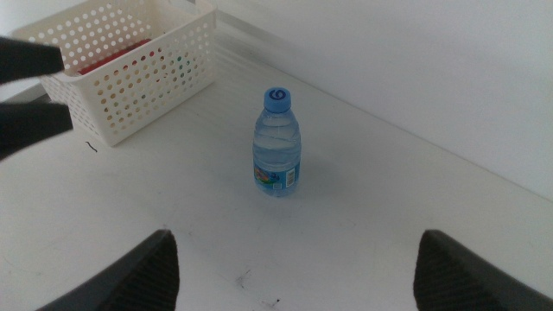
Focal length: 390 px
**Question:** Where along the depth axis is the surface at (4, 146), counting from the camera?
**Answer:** Estimated at 9.8 in.

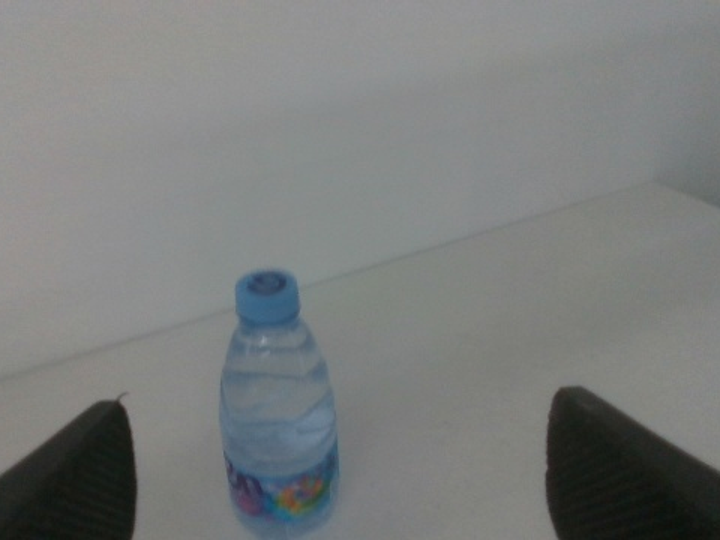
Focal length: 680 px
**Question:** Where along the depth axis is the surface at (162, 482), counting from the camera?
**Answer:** Estimated at 17.3 in.

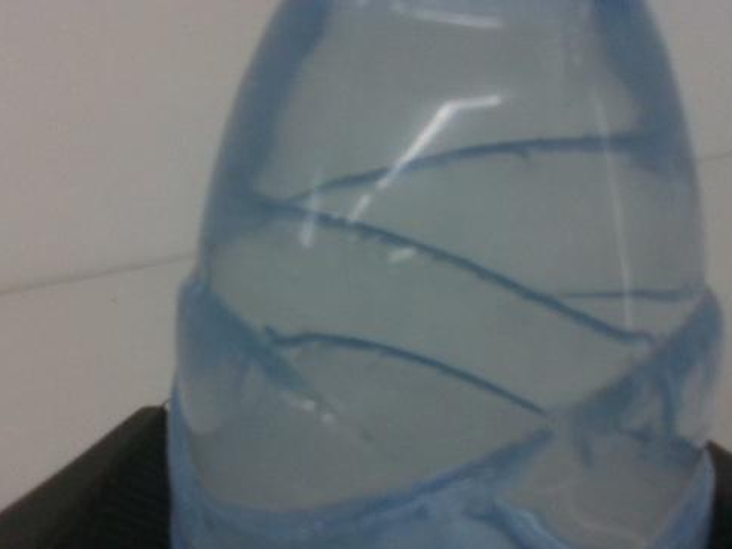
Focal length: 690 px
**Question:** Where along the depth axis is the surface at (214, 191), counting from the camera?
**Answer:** Estimated at 12.2 in.

